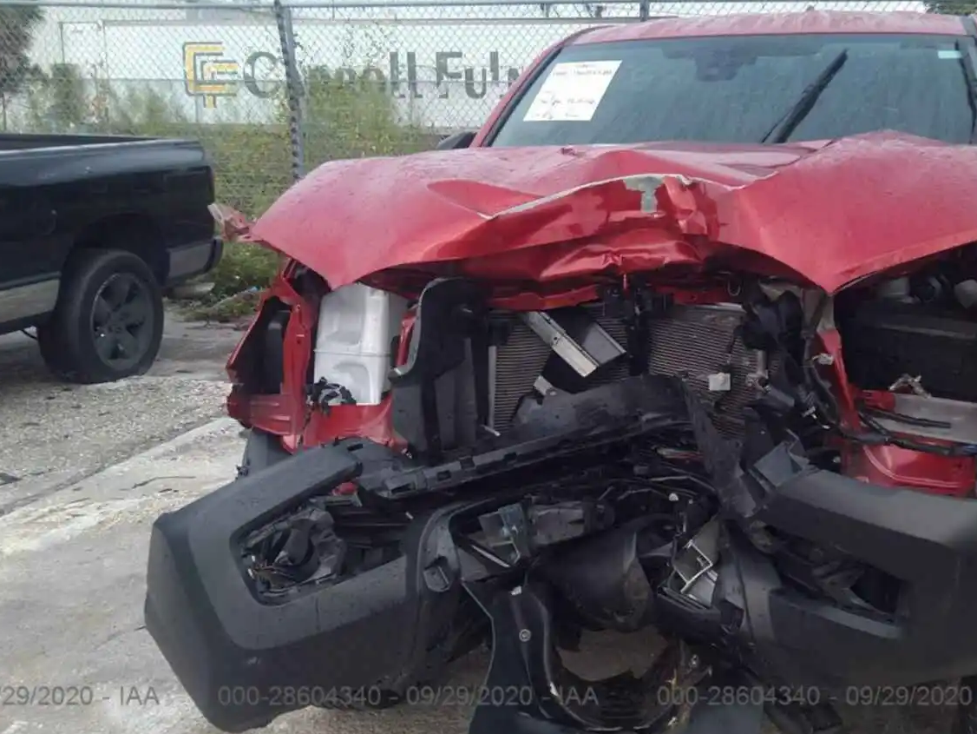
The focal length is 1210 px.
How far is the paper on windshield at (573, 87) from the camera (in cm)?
397.3
